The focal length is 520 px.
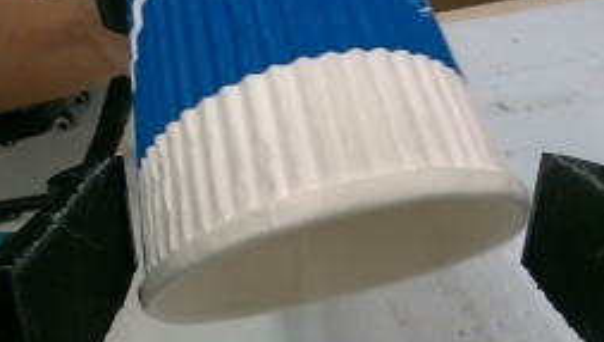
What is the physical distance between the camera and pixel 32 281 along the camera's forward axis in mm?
68

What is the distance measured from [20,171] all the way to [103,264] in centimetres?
181.1

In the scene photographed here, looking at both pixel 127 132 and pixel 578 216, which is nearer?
pixel 578 216

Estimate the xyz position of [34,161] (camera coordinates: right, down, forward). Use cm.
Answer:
(-89.9, -3.2, 172.5)

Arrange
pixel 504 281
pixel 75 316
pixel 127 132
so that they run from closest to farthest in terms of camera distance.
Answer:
1. pixel 75 316
2. pixel 504 281
3. pixel 127 132

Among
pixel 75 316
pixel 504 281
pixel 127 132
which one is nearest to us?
pixel 75 316

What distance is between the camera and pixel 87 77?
32.4 centimetres

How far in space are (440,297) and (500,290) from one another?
0.028 m

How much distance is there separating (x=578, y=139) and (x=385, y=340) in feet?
0.678

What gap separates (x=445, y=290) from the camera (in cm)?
24.4

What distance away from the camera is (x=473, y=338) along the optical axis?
21.9 centimetres

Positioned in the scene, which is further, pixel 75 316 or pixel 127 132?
pixel 127 132

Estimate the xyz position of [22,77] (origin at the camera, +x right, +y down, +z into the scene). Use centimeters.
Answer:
(-16.9, -5.6, 31.4)

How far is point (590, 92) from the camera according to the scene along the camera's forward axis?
0.391 m

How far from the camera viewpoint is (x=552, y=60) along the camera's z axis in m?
0.443

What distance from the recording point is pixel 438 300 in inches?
9.42

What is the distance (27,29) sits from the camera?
11.74 inches

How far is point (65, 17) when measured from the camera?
0.296m

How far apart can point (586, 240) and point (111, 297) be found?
3.34 inches

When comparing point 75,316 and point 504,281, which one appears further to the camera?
point 504,281

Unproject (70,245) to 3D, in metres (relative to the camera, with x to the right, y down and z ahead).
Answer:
(-0.036, 0.011, 0.079)

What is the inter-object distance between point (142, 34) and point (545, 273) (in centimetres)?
9.2

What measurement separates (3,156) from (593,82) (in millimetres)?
1865
